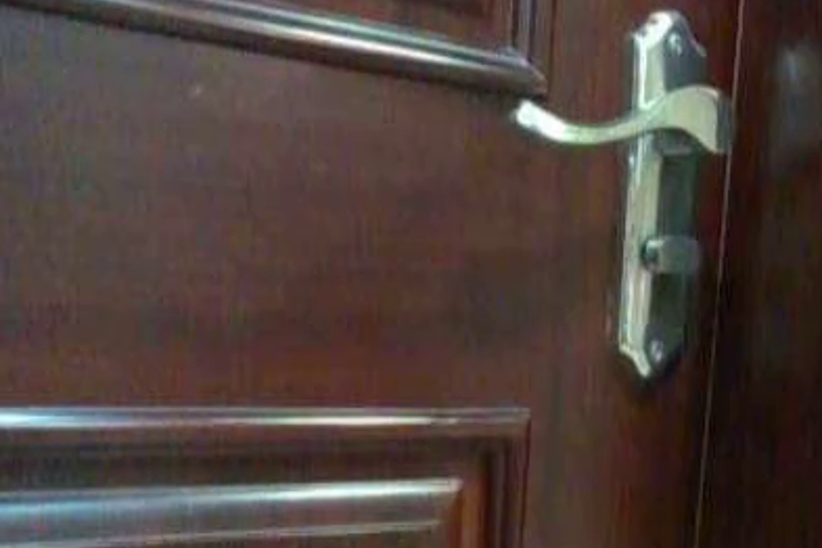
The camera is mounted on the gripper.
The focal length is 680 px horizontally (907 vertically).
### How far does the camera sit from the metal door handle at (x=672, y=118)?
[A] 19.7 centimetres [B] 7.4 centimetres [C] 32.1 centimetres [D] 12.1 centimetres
C

